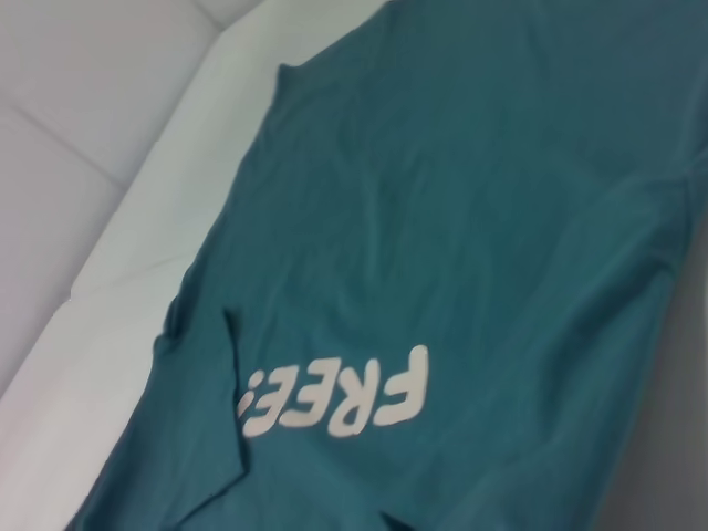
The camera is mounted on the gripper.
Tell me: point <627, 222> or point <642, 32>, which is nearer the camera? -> Point <627, 222>
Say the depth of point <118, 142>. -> About 107.7 cm
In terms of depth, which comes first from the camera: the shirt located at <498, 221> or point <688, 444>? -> Point <688, 444>
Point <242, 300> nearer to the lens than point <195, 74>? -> Yes
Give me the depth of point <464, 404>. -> About 34.8 cm
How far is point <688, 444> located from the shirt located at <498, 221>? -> About 18.9 cm
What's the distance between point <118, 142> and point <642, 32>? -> About 85.6 cm
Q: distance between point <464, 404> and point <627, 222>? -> About 12.5 cm
